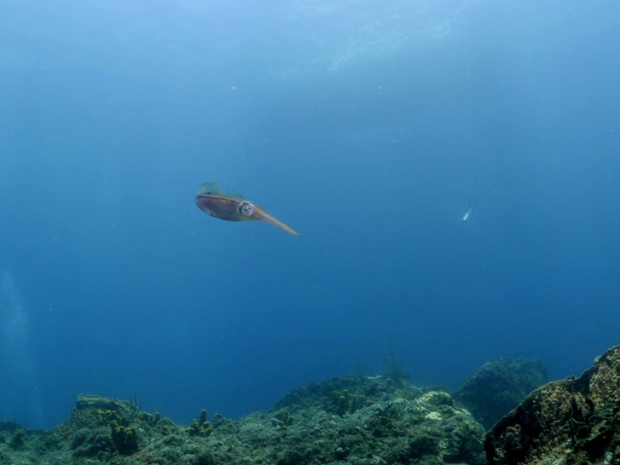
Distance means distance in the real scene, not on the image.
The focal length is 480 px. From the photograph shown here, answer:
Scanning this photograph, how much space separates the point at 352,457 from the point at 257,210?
567 cm

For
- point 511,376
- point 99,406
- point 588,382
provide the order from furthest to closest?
1. point 511,376
2. point 99,406
3. point 588,382

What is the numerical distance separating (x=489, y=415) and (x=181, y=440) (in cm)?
1317

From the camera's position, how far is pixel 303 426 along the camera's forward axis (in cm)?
1124

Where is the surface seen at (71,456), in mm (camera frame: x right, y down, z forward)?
(-5911, 5518, 11051)

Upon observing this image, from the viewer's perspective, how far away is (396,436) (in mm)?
9159

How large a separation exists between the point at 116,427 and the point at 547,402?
8917 mm

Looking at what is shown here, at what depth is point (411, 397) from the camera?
14939mm

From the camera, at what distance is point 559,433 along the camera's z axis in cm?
605

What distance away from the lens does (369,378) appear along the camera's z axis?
856 inches

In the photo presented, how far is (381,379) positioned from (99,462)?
14057mm

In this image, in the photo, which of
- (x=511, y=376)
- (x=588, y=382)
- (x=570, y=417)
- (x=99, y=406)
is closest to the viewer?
(x=570, y=417)

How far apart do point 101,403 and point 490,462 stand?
42.5 feet

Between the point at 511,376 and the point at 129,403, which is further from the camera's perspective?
the point at 511,376

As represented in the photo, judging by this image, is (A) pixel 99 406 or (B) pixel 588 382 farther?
(A) pixel 99 406

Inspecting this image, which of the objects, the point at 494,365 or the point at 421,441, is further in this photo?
the point at 494,365

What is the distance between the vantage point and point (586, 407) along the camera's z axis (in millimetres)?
6071

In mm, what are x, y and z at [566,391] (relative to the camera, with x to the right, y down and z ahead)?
(3551, 2260, 7340)

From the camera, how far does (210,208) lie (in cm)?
436

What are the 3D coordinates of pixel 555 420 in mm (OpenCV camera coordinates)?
(3068, 2411, 6594)

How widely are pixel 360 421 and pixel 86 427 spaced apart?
7658 millimetres

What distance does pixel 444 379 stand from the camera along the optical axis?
67.6m

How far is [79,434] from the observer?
11.8 m
